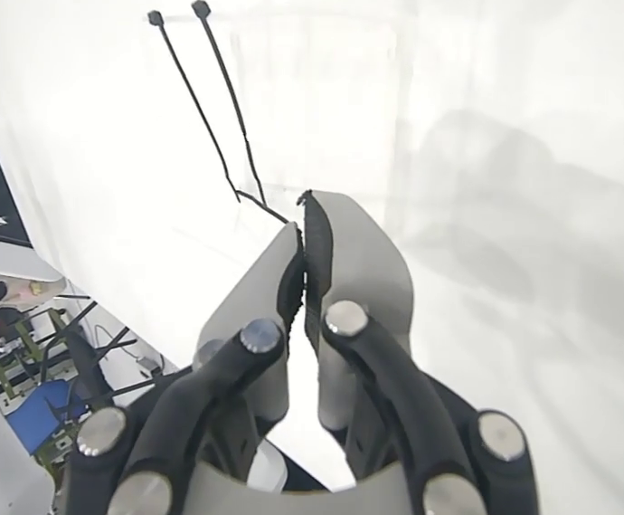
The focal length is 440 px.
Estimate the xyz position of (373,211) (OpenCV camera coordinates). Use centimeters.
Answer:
(2.7, -2.0, 16.8)

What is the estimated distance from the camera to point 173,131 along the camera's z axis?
0.25 m

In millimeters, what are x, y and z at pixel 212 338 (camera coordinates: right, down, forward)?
(-19, 16, 84)

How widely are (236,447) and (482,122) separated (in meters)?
0.11

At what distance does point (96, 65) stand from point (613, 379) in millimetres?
349

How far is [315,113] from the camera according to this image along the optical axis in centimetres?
16.9

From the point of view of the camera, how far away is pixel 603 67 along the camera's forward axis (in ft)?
0.33

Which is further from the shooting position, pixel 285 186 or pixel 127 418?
pixel 285 186

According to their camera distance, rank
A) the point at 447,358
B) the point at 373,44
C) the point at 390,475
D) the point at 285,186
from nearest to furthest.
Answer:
the point at 390,475
the point at 373,44
the point at 447,358
the point at 285,186

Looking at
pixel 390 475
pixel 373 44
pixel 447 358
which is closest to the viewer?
pixel 390 475

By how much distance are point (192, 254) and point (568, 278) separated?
0.24 metres

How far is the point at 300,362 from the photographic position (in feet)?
0.82

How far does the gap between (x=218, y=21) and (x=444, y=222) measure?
0.14 metres

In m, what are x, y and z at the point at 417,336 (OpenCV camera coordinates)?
(0.047, 0.032, 0.178)

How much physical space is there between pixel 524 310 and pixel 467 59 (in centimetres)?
8.5

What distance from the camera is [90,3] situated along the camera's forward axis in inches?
10.19

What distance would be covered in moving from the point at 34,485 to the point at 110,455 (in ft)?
2.66

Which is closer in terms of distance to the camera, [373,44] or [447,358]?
[373,44]

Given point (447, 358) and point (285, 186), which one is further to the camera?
point (285, 186)

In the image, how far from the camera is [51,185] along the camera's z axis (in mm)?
487

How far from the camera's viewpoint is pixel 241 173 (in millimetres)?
220

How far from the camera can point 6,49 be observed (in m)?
0.41

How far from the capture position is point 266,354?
3.08 inches
